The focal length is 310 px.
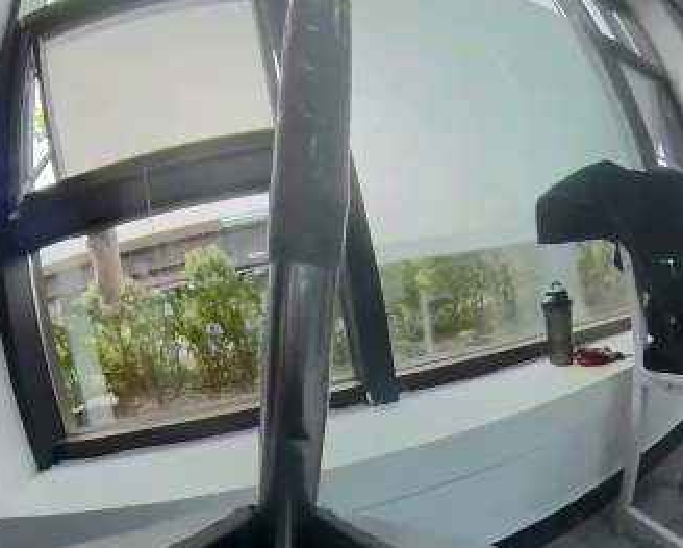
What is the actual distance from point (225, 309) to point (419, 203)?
62.4cm

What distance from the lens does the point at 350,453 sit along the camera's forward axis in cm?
47.6

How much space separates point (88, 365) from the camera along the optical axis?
2.179 ft

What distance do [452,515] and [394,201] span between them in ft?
2.590

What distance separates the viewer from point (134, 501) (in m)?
0.348

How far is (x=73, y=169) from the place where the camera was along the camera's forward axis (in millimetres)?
744

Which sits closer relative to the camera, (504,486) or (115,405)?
(504,486)

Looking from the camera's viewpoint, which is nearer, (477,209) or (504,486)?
(504,486)

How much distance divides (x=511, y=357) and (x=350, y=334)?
0.496 m

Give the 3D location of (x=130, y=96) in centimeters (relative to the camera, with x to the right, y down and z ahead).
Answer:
(-59.6, -57.6, 81.0)

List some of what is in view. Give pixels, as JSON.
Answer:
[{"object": "black garment", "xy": [642, 240]}, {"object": "dark-framed window", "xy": [140, 332]}]

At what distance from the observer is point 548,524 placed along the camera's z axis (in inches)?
20.65

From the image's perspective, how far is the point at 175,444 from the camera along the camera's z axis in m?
0.597

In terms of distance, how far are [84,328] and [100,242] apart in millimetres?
244

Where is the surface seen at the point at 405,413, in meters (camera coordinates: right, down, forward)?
(0.145, 0.291, 0.631)

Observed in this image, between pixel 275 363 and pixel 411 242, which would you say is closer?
pixel 275 363

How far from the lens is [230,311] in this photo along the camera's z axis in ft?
2.579

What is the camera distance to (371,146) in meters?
0.931
